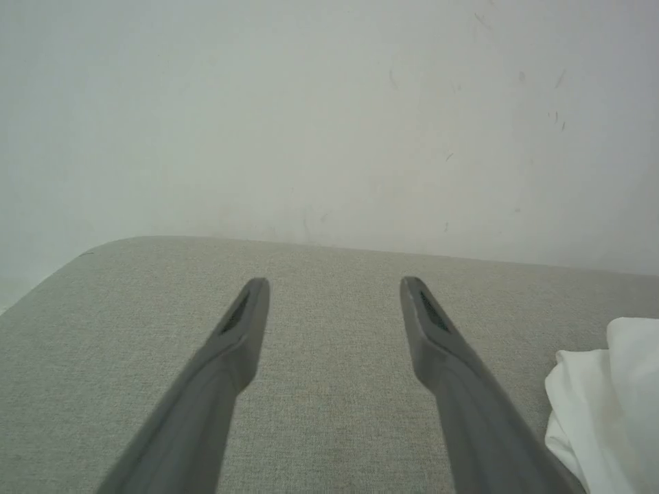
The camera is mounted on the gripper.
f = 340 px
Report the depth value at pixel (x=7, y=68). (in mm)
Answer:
about 506 millimetres
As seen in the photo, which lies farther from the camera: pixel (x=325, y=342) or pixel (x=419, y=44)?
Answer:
pixel (x=419, y=44)
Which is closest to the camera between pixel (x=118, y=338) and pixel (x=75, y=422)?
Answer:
pixel (x=75, y=422)
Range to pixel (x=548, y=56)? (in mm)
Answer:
about 485 millimetres
